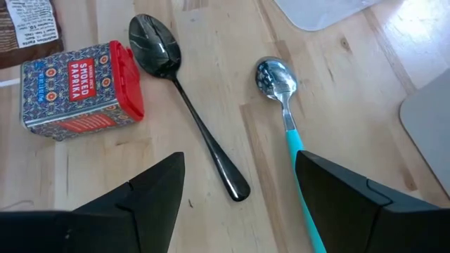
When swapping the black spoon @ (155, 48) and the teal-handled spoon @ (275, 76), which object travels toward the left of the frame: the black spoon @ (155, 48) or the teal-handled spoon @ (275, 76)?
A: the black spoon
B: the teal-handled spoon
B
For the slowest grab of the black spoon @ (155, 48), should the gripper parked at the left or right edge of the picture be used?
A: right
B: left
A
